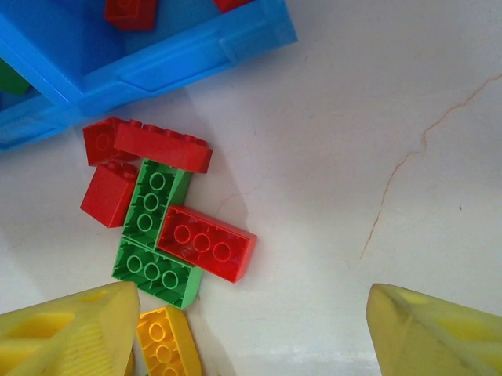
Would pulling the yellow brick at (x=169, y=340) to the left bring it closer to the centre of the photo? Return JSON. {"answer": "no"}
If you crop this photo from the bottom edge upward, is the red brick at (x=205, y=243) the last of the two to be cut away, compared with the yellow brick at (x=169, y=340)? Return JSON. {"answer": "yes"}
